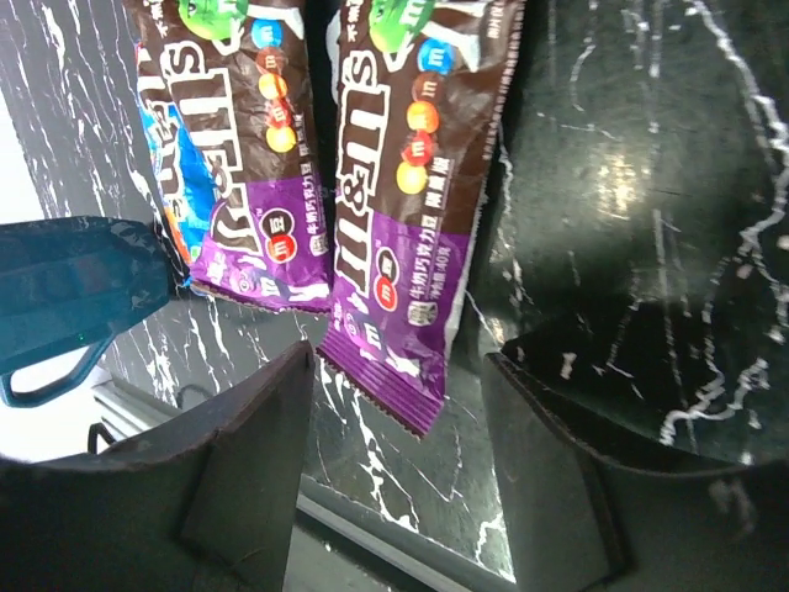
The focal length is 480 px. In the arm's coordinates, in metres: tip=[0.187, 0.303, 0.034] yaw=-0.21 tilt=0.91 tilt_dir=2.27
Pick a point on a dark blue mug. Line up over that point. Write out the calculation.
Dark blue mug: pixel (83, 278)
Spot straight below the gripper: (402, 360)
Error right in the picture ≈ -0.214 m
Error up in the picture ≈ -0.011 m (measured in the arm's xy plane; from this camera angle, the point appears above the landing spot)
Picture right, in the arm's axes = (cos(yaw), sin(yaw)) = (cos(-0.21), sin(-0.21)) = (0.978, -0.208)
Picture up, in the arm's axes = (-sin(yaw), cos(yaw)) = (0.208, 0.978)
Move = error right × picture right + error up × picture up = -0.214 × (0.978, -0.208) + (-0.011) × (0.208, 0.978) = (-0.212, 0.034) m
New position = tip + move = (0.187, 0.303) + (-0.212, 0.034) = (-0.025, 0.337) m
Distance to move = √((-0.212)² + 0.034²) = 0.215 m
Lined up before moving (within 0.02 m)? 0.215 ≥ 0.02, so no
